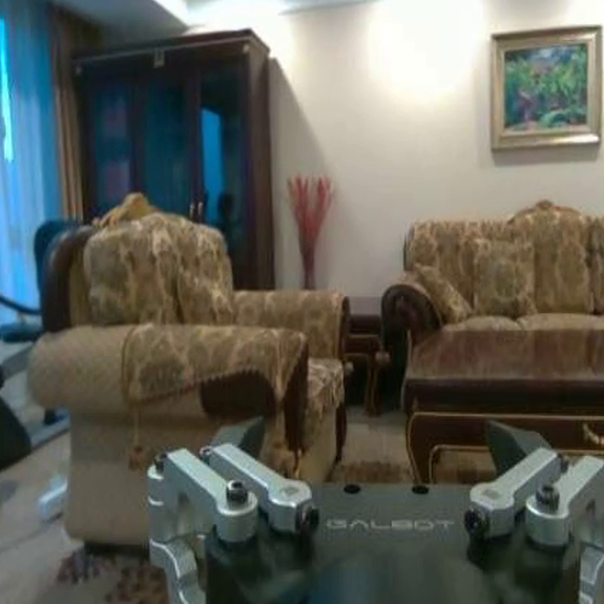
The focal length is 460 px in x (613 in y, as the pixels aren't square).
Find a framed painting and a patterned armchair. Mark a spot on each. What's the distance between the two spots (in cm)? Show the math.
Framed painting: at (547, 73), depth ≈ 341.7 cm
Patterned armchair: at (157, 355), depth ≈ 152.8 cm
Difference across the image ≈ 249.1 cm
Depth difference = 341.7 − 152.8 = 188.9 cm
Straight-line distance = √(difference across the image² + depth difference²) = √(249.1² + 188.9²) = 312.6 cm
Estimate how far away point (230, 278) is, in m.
2.447
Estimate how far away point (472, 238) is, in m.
3.258
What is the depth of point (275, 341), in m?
1.510
